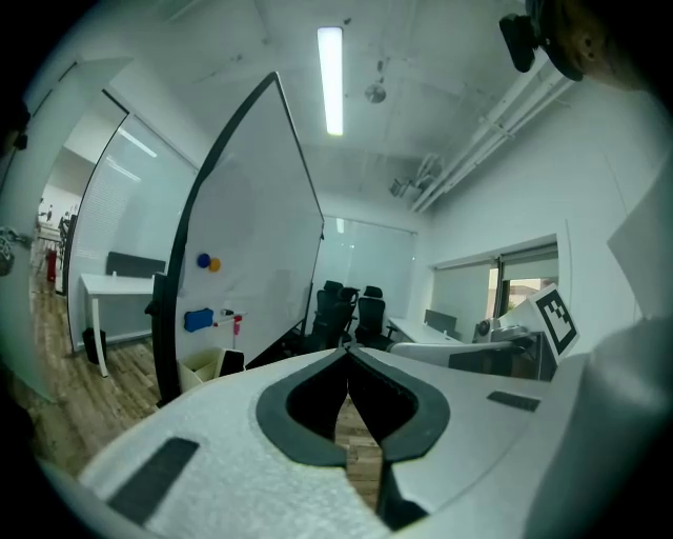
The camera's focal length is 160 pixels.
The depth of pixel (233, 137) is 0.25 m.
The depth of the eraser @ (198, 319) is 0.26 m.
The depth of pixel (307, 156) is 2.90 m.
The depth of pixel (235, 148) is 0.27 m.
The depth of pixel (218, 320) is 0.33 m.
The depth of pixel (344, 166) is 2.93 m.
